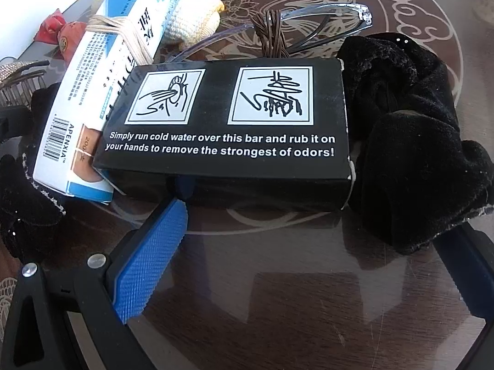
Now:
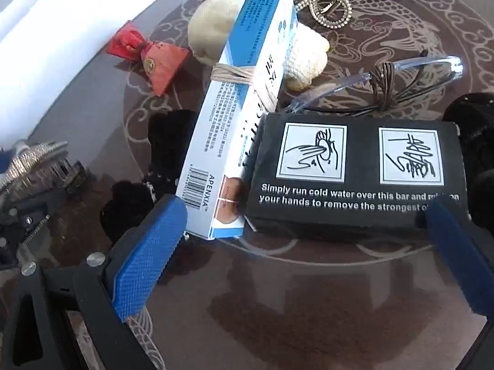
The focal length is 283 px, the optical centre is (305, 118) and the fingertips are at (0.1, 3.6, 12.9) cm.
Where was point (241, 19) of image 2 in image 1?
out of view
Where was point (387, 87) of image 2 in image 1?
[271, 35]
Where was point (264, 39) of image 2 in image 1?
out of view
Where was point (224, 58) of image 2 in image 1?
[100, 10]
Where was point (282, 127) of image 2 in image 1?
[144, 76]
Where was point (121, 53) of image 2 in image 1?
[46, 39]
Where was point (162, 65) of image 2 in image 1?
[73, 43]
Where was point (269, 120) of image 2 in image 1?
[136, 72]
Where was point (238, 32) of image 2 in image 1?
out of view
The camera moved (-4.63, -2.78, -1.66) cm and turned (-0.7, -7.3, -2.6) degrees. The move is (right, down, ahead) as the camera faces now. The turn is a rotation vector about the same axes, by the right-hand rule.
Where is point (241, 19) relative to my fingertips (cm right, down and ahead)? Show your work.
In image 1: out of view, so can't triangulate
Depth ≈ 14.4 cm
Right of the camera ≈ -3.5 cm
Down from the camera ≈ -5.4 cm
From the fingertips = (right, down, depth) - fingertips = (-3.5, -5.4, 14.4) - (0.1, 3.6, 12.9) = (-3.6, -9.0, 1.5) cm
Is that point where the fingertips would close? no
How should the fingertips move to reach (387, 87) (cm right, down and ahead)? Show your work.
In image 1: (271, 35)
Lens distortion: small
Corrected for the turn = (271, 35) rotated by (0.7, 7.3, 2.6) degrees = (311, 31)
Parallax in x = 311 - 387 = -76 px
Pixels from centre = 311 - 305 = 6 px
Depth = (focal length * move right - pixels from centre * move ahead) / parallax = (283 * (-4.63) - 6 * (-1.66)) / (-76) = (-1310.29 - (-9.96)) / (-76) = -1300.33 / (-76) = 17.1 cm
Right of the camera ≈ 5.1 cm
Down from the camera ≈ -2.0 cm
From the fingertips = (right, down, depth) - fingertips = (5.1, -2.0, 17.1) - (0.1, 3.6, 12.9) = (5.0, -5.6, 4.2) cm
Is that point where the fingertips would close? no
